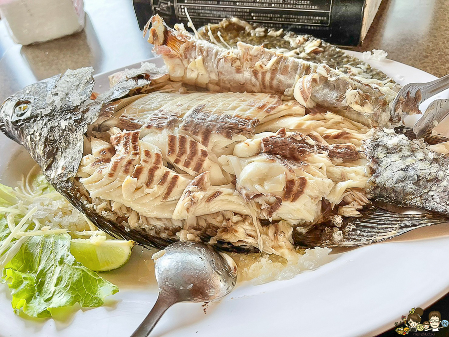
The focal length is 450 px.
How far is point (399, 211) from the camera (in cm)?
25.9
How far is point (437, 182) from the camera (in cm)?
24.9
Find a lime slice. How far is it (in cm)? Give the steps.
Position in the image: (101, 252)
Endpoints: (70, 251), (130, 254)
Apparent size = √((130 - 70)² + (254 - 251)²) = 60 px
Real size ≈ 3.8 cm
Distance from the camera = focal length · real size / apparent size = 450 · 3.8 / 60 = 28.5 cm
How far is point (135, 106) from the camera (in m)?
0.309
